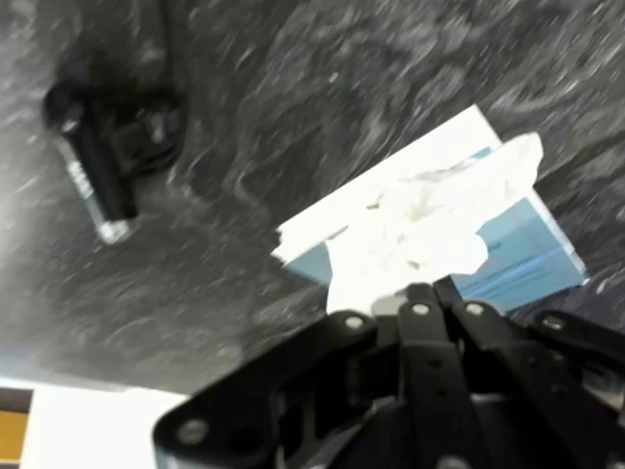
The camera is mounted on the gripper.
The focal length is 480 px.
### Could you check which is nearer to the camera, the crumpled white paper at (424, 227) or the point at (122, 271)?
The crumpled white paper at (424, 227).

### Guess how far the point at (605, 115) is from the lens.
28.8 centimetres.

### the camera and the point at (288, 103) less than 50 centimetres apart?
Yes.

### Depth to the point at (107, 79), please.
22.1 centimetres.

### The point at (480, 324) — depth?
11.9 centimetres.

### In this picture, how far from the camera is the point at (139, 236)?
31.6 centimetres.

